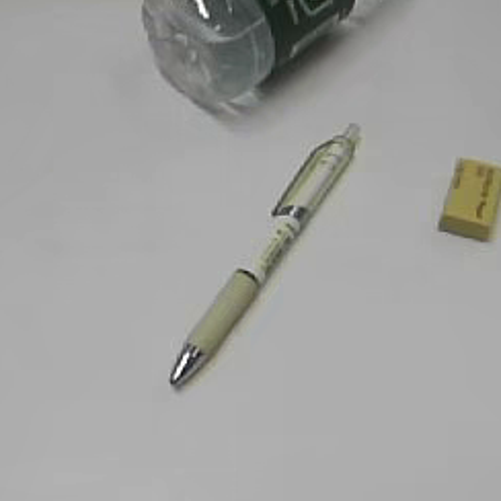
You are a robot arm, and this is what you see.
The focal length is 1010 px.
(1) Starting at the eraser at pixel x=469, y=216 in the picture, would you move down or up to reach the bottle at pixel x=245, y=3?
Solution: up
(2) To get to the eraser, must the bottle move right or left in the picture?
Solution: right
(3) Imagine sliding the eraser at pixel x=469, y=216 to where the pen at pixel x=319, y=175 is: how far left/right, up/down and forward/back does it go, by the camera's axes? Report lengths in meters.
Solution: left by 0.061 m, up by 0.019 m, forward by 0.012 m
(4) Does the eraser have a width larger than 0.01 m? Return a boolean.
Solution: true
